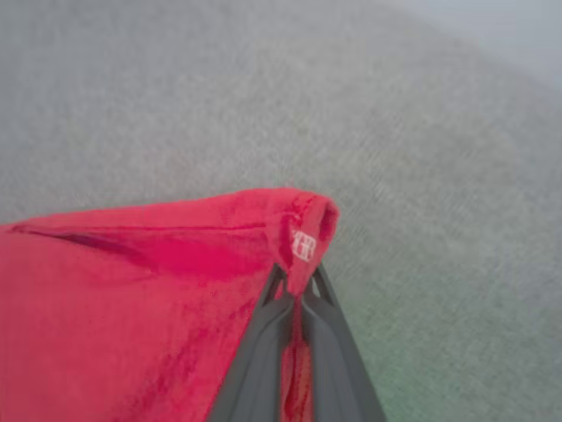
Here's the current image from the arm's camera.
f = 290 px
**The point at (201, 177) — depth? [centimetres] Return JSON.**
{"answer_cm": 16.8}

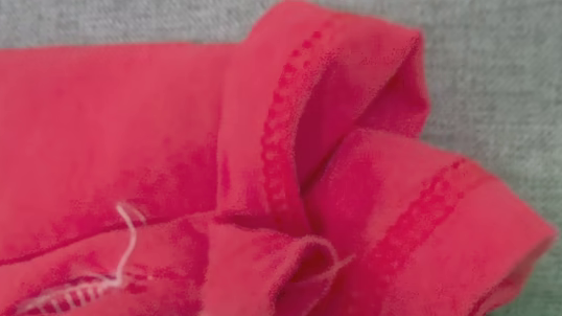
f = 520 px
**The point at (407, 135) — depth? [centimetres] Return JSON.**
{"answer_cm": 8.9}

